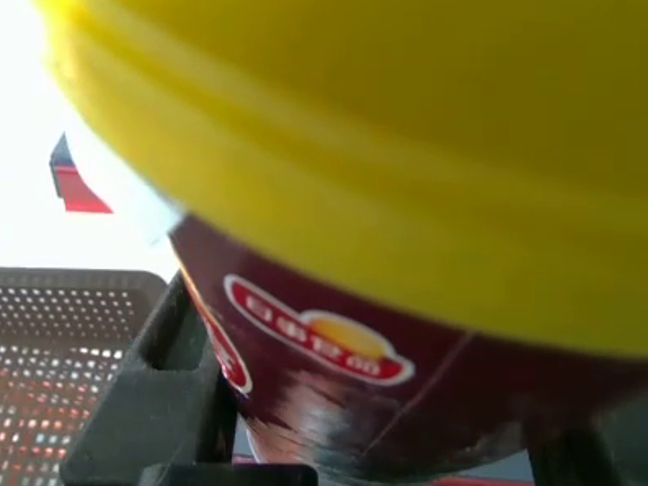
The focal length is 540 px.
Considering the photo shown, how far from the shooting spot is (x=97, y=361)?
1.513 feet

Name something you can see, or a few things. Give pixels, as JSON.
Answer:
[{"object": "yellow lid", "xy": [459, 132]}]

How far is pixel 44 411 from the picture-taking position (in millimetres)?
444

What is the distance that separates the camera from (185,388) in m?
0.078

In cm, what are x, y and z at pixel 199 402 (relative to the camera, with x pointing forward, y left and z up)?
(7.6, 1.8, -2.3)

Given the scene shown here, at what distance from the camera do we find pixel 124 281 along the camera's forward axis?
412 millimetres

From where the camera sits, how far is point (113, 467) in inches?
2.64

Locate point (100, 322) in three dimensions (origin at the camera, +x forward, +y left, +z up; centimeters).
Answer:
(43.9, 18.4, -6.5)

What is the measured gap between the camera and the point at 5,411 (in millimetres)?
445

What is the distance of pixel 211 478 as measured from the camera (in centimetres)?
6.4

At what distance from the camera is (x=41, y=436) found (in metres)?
0.435
